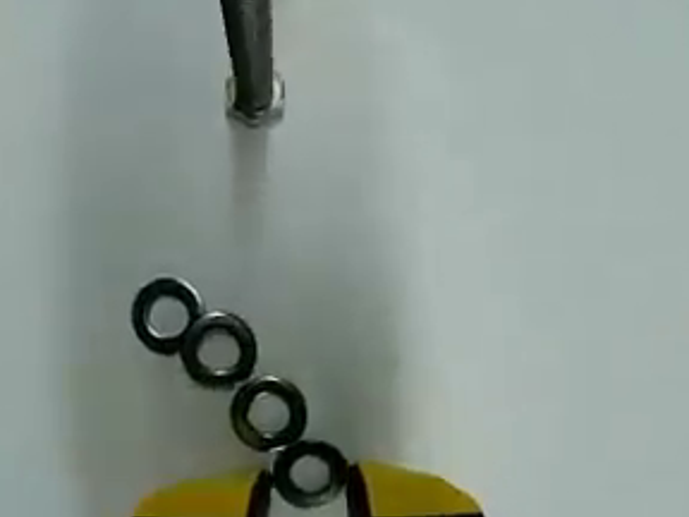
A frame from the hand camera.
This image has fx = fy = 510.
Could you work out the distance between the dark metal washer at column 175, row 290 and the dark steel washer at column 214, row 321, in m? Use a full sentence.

As the crow flies, the dark metal washer at column 175, row 290 to the dark steel washer at column 214, row 321 is 0.013 metres.

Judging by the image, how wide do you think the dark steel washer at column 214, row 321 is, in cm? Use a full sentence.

To fit around the dark steel washer at column 214, row 321, the fingers should spread 2.0 centimetres.

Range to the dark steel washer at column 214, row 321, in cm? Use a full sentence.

The dark steel washer at column 214, row 321 has a depth from the camera of 12.8 centimetres.

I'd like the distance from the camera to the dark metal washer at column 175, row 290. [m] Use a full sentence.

In camera coordinates, the dark metal washer at column 175, row 290 has a depth of 0.129 metres.

